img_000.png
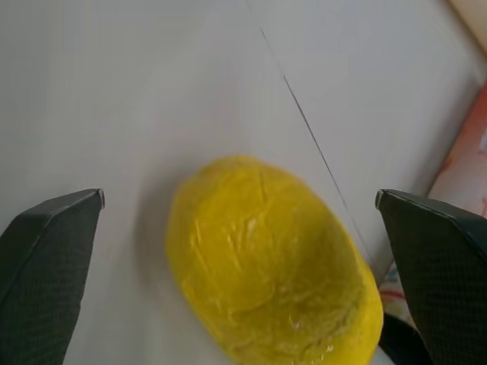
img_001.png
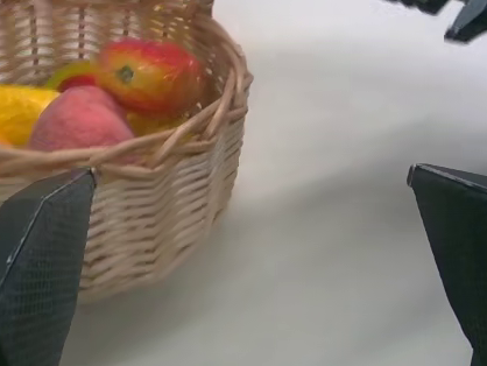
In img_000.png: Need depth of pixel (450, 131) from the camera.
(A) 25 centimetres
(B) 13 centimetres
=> A
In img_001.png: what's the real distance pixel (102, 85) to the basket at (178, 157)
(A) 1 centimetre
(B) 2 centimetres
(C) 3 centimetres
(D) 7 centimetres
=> D
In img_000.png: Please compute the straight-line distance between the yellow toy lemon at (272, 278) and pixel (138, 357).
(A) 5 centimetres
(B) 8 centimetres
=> A
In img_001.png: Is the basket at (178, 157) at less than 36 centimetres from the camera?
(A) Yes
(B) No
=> A
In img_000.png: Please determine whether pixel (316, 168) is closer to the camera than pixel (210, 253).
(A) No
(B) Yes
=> A
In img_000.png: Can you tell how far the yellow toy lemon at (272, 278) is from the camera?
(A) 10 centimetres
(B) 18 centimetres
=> A
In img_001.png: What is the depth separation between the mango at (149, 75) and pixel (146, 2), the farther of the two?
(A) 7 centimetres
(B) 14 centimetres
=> A
